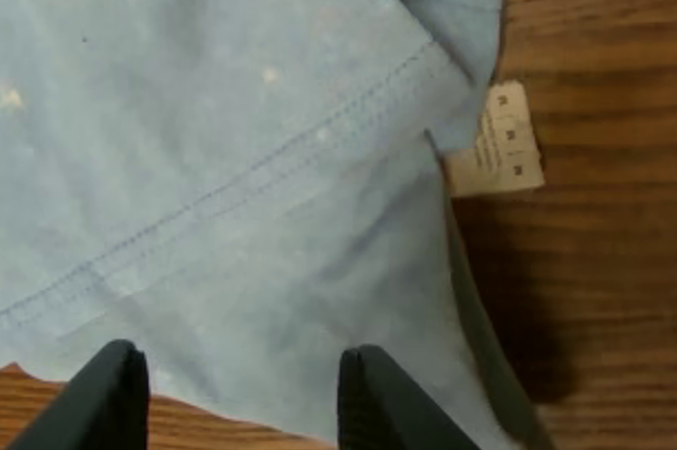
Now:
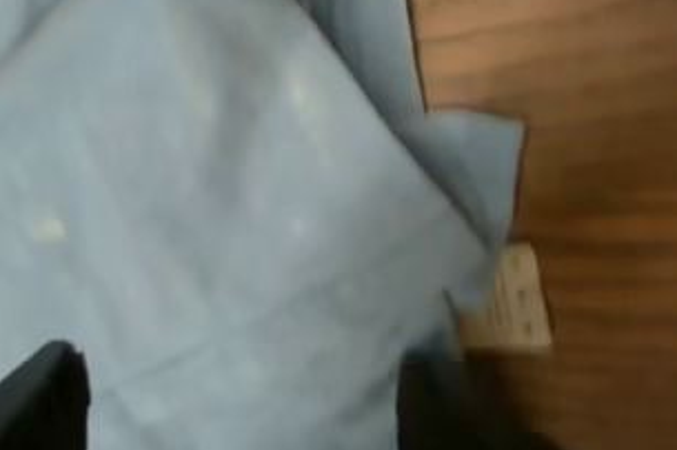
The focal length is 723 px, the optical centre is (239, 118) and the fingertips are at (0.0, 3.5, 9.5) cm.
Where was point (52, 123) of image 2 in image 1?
out of view
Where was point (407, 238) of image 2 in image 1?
[385, 77]
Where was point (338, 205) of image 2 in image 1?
[309, 45]
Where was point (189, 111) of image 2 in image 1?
out of view
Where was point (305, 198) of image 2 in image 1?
[273, 40]
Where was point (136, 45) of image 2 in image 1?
out of view
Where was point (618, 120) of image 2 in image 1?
out of view
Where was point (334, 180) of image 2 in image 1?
[302, 17]
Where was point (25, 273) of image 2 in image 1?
out of view
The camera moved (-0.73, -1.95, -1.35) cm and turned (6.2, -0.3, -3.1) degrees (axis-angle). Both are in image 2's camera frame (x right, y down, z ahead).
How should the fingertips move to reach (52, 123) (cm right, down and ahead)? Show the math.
In image 1: out of view, so can't triangulate
Depth ≈ 20.1 cm
Right of the camera = (x − centre x) × depth / focal length = (52 − 239) × 20.1 / 723 = -5.2 cm
Down from the camera = (y − centre y) × depth / focal length = (123 − 118) × 20.1 / 723 = 0.1 cm
Offset = (right, down, depth) − fingertips = (-5.2, 0.1, 20.1) − (0.0, 3.5, 9.5) = (-5.2, -3.4, 10.6) cm
Between the fingers? no
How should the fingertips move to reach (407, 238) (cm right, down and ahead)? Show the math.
In image 1: (385, 77)
Lens distortion: small
Without the rotation = (385, 77) rotated by (-6.2, 0.3, 3.1) degrees = (389, 163)
Disparity in y = 163 − 238 = -75 px
Pixels from centre = 163 − 118 = 45 px
Depth = (focal length × move down − pixels from centre × move ahead) / disparity = (723 × (-1.95) − 45 × (-1.35)) / (-75) = (-1409.85 − (-60.75)) / (-75) = -1349.1 / (-75) = 18.0 cm
Right of the camera = (x − centre x) × depth / focal length = (407 − 239) × 18.0 / 723 = 4.2 cm
Down from the camera = (y − centre y) × depth / focal length = (238 − 118) × 18.0 / 723 = 3.0 cm
Offset = (right, down, depth) − fingertips = (4.2, 3.0, 18.0) − (0.0, 3.5, 9.5) = (4.2, -0.5, 8.5) cm
Between the fingers? no
